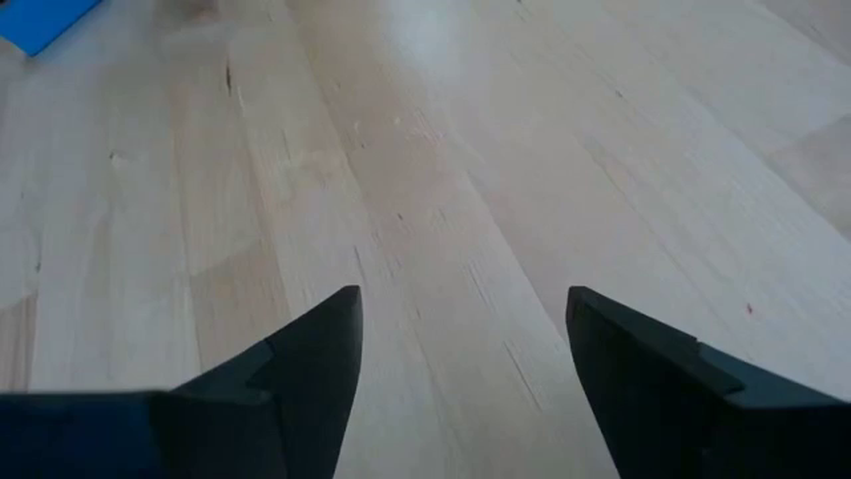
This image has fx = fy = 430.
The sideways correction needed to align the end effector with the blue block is 32 cm left.
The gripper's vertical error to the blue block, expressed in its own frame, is 10 cm up.
